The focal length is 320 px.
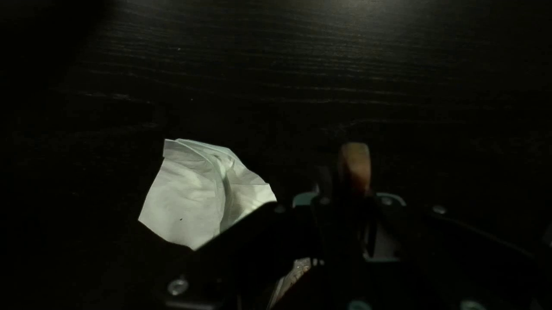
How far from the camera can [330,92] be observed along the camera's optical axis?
33.1 cm

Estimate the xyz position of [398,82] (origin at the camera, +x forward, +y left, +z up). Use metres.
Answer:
(0.335, -0.127, 0.078)

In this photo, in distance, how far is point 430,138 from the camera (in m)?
0.36

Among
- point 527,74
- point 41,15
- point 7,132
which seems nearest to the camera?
point 41,15

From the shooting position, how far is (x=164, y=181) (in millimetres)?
342

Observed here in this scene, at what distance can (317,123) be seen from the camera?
13.40 inches

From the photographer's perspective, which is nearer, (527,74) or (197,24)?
(197,24)

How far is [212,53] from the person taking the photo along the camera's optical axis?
1.015 ft

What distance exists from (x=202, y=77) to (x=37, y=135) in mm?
176

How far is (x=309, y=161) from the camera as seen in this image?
1.156ft

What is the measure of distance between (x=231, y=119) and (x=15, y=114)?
0.687 ft

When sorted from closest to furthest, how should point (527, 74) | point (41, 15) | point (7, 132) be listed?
point (41, 15) < point (7, 132) < point (527, 74)

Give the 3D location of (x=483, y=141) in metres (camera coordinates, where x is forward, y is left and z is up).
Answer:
(0.365, -0.236, 0.017)

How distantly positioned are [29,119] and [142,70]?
12.4 centimetres

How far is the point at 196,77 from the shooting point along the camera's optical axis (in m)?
0.32

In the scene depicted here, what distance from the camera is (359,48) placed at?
12.61 inches

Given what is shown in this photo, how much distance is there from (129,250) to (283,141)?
8.64 inches

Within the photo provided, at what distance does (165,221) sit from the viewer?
35.3 centimetres

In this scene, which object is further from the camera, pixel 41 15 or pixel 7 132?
pixel 7 132

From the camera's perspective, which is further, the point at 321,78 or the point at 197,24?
the point at 321,78

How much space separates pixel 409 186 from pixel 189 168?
0.829ft

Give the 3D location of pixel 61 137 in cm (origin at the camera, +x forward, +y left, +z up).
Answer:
(32.1, 21.9, 1.9)

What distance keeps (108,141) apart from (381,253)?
11.92 inches
